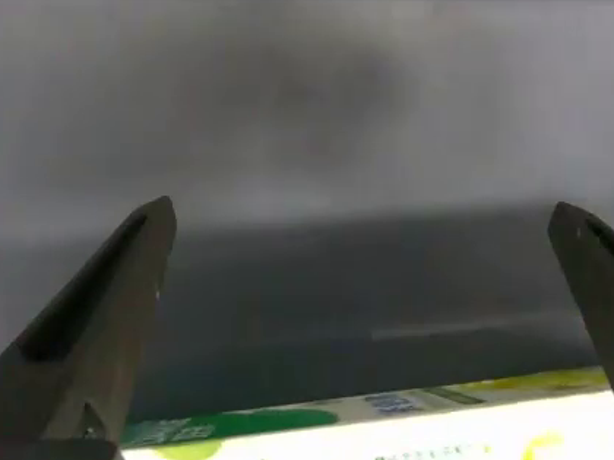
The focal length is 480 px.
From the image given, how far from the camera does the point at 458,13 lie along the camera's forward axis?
246mm

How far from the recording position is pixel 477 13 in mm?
246

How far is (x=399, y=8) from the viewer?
0.244 metres

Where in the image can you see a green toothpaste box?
(420, 415)

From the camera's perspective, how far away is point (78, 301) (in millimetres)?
94

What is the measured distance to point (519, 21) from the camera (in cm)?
24.6

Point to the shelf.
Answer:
(360, 289)

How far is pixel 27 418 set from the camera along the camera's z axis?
0.232 ft

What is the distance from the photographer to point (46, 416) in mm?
71
